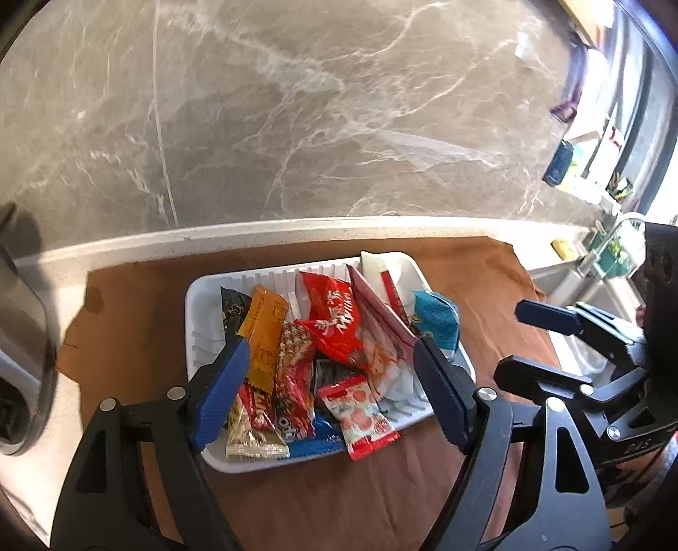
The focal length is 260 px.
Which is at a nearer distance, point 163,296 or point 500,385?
point 500,385

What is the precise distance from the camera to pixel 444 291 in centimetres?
34.6

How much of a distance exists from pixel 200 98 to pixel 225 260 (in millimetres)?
181

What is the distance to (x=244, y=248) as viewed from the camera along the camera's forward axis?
30.0cm

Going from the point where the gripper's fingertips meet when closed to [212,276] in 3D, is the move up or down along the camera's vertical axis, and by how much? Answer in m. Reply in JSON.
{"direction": "up", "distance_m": 0.033}

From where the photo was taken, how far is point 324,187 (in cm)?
28.7

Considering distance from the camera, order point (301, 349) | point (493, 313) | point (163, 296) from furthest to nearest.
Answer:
point (493, 313) → point (163, 296) → point (301, 349)

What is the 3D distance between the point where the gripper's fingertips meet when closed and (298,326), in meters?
0.081

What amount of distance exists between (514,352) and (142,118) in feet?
1.705

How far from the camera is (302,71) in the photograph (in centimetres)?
18.0

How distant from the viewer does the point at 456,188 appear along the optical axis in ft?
1.111

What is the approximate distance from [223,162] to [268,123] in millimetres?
60

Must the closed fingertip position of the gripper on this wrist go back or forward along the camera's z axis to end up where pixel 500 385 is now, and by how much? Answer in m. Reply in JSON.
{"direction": "back", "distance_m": 0.036}

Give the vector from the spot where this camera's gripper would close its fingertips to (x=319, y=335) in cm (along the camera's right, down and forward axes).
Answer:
(-0.8, 1.3, 7.4)

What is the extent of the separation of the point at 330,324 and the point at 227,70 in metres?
0.236

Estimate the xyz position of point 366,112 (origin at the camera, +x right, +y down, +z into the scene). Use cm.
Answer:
(3.6, -16.2, 22.7)

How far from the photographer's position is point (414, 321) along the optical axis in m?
0.262

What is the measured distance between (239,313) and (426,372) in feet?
0.611

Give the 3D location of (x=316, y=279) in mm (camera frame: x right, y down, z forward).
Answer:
(-14, 5, 263)

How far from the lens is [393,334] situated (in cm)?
22.7

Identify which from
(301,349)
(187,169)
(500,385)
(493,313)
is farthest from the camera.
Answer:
(493,313)

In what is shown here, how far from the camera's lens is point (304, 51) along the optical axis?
165 mm

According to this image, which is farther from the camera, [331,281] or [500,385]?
[331,281]

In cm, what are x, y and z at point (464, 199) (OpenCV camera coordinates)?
(20.7, -11.6, 35.9)

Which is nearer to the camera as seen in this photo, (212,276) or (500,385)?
(500,385)

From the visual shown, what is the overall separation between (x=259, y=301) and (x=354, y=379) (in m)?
0.119

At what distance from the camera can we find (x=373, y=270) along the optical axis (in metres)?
0.299
